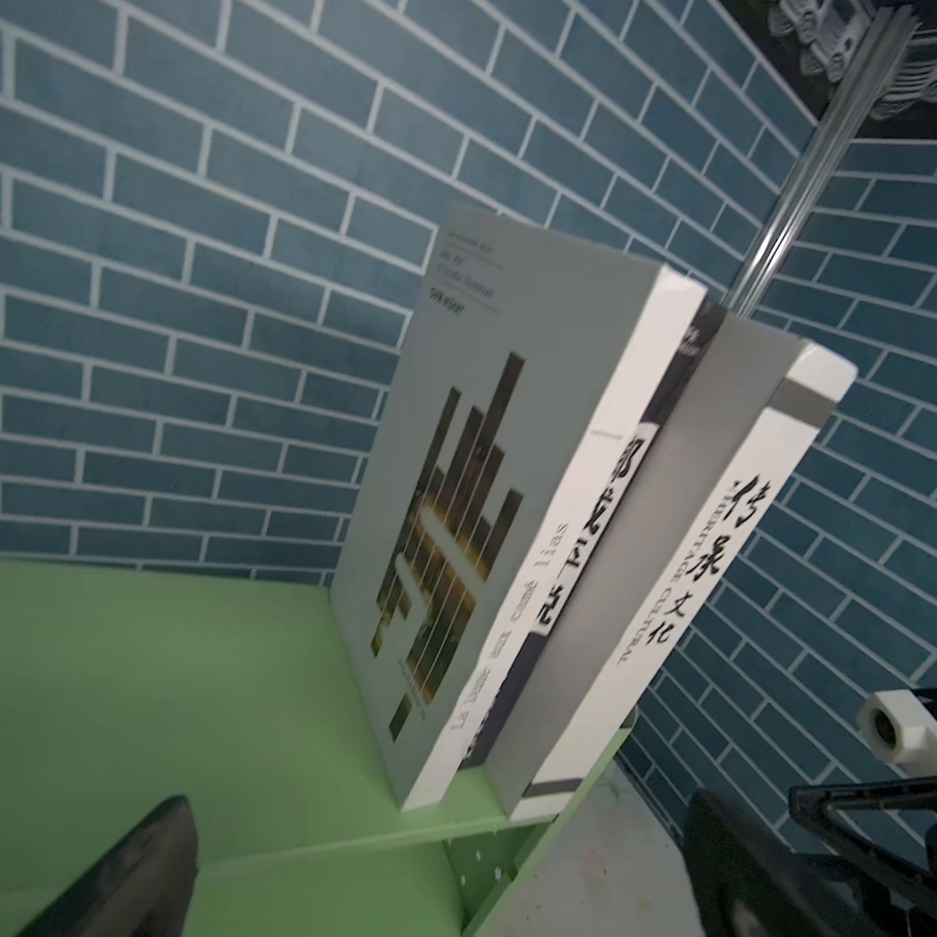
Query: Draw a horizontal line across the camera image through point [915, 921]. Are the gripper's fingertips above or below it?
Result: above
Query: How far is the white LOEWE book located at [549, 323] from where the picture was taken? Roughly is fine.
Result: 9 inches
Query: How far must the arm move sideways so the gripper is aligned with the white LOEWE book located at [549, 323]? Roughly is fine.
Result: 2 inches right
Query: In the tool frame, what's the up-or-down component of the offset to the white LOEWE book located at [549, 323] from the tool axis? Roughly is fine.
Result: 2 inches up
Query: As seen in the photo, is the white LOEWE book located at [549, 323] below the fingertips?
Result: no
